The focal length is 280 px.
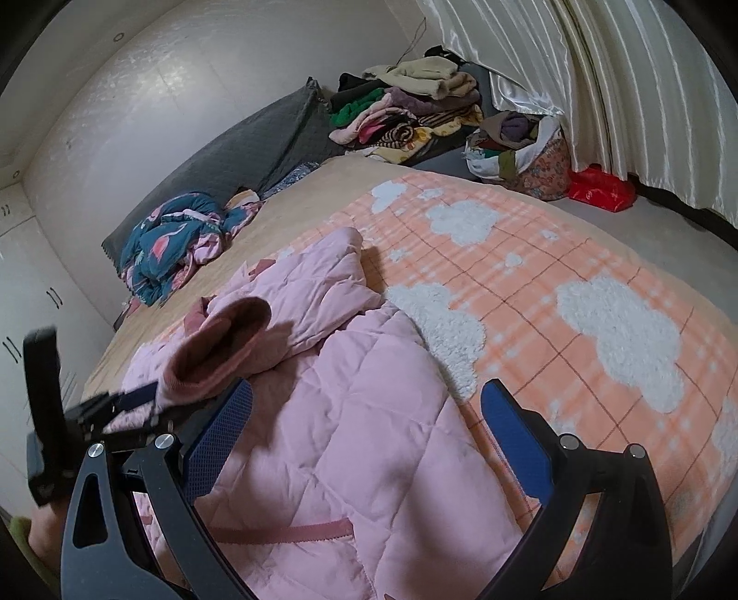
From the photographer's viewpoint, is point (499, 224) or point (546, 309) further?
point (499, 224)

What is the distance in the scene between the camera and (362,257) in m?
0.45

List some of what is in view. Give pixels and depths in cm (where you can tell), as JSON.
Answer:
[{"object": "dusky-pink cuff", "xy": [221, 351]}, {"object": "orange checked blanket", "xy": [543, 314], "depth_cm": 21.1}, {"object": "bed", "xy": [294, 202]}]

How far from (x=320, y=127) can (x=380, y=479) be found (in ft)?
6.82

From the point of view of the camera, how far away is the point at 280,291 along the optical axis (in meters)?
0.35

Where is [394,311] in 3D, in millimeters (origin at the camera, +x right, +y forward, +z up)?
(26, 274, -9)

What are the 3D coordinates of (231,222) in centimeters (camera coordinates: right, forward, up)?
(-68.4, 127.4, 40.6)

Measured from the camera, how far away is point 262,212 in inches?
52.14

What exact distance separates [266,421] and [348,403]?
0.289 ft

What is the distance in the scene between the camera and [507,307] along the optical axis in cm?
23.7

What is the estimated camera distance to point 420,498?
126 millimetres

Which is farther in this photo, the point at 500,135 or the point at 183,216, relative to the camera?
the point at 183,216

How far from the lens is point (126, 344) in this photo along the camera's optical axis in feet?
3.15

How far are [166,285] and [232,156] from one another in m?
1.15

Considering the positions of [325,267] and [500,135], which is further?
[500,135]

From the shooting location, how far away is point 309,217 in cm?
80.2

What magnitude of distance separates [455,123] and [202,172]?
1.75m

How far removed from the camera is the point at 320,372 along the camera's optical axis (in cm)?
24.5
